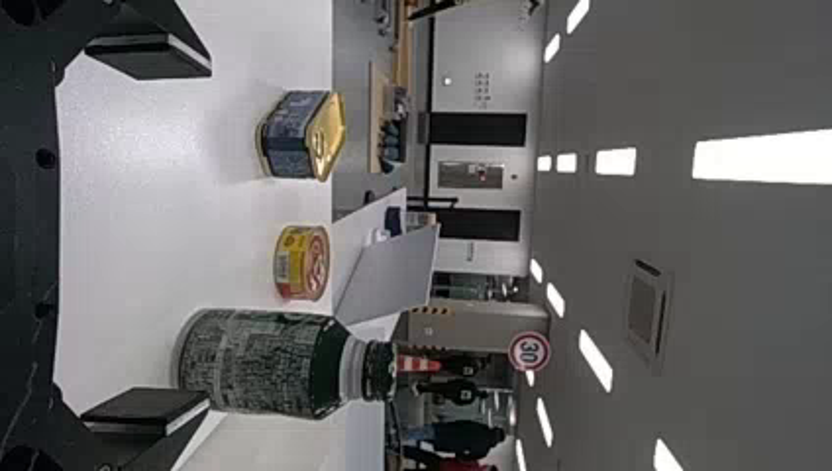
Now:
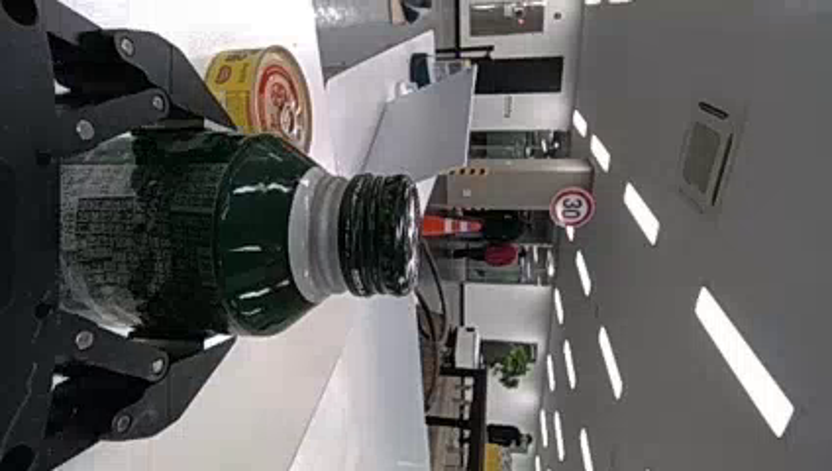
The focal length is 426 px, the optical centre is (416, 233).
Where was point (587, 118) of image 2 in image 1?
[543, 267]
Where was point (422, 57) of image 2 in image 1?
[396, 210]
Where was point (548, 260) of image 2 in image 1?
[509, 406]
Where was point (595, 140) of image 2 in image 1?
[551, 287]
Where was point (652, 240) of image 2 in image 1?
[607, 387]
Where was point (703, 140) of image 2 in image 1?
[641, 293]
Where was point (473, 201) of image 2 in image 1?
[434, 340]
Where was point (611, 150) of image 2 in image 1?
[565, 298]
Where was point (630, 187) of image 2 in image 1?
[584, 334]
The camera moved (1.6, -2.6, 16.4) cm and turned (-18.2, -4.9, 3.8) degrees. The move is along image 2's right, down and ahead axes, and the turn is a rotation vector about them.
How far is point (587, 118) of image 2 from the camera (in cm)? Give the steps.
Match in image 1: (543, 267)
Lens distortion: small
Without the rotation = (543, 267) rotated by (18.2, 4.9, -3.8) degrees = (586, 118)
Parallax in x = 586 - 587 = -1 px, too small to triangulate
Depth by eye ≈ 882.5 cm
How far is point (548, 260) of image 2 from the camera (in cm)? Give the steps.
Match in image 1: (509, 406)
Lens distortion: small
Without the rotation = (509, 406) rotated by (18.2, 4.9, -3.8) degrees = (547, 257)
Parallax in y = 257 - 260 = -3 px, too small to triangulate
Depth by eye ≈ 1207.9 cm
